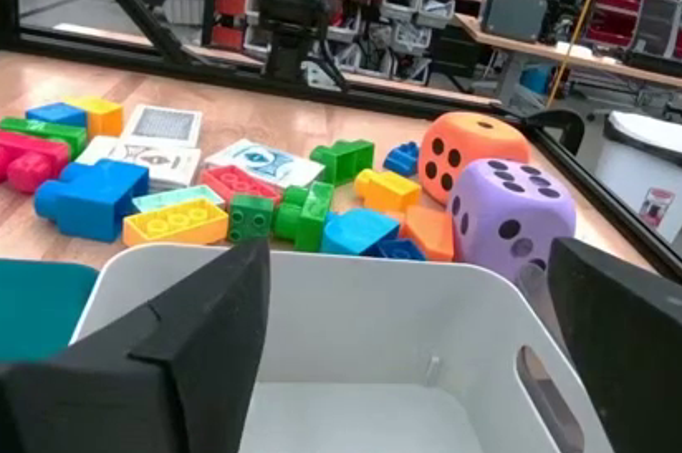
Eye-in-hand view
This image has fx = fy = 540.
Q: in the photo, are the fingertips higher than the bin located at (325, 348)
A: Yes.
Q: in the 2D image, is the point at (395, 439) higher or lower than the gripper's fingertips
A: The point at (395, 439) is lower in the 2D image.
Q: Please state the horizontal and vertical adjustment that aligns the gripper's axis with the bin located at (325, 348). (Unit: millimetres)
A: The in-plane displacement from the gripper axis to the bin located at (325, 348) amounts to 30 millimetres left and 131 millimetres down.
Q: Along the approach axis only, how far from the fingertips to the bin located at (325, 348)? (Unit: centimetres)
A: About 13.4 centimetres, forward only.
